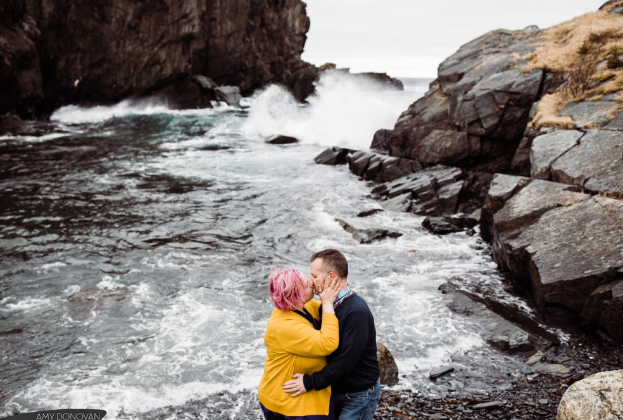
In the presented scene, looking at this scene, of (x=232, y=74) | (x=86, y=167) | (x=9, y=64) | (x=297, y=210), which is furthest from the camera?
(x=232, y=74)

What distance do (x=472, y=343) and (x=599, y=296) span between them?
6.77ft

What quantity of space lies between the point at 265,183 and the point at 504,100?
9632mm

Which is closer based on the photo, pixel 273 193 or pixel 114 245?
pixel 114 245

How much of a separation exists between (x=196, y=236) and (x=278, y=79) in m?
61.4

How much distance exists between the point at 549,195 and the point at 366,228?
4.93 m

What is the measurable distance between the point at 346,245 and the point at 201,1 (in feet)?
146

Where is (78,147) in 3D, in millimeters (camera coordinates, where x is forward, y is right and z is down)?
(27533, -12940, -3494)

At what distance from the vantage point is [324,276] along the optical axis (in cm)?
377

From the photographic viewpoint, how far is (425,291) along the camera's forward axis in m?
10.3

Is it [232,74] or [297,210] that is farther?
[232,74]

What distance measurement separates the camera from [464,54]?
24.9m

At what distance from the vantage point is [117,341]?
8389 millimetres

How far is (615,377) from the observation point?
4.85 m

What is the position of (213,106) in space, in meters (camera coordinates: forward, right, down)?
(53.99, -10.61, -11.23)

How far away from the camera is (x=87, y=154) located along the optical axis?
25358mm

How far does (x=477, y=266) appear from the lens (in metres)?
11.5

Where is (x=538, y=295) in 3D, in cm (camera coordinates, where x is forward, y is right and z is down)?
(893, 405, 153)

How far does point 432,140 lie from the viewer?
64.3 ft

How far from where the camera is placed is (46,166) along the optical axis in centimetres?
2188

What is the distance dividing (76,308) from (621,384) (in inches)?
346

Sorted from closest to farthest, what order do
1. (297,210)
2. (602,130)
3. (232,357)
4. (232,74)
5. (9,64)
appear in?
(232,357) → (602,130) → (297,210) → (9,64) → (232,74)
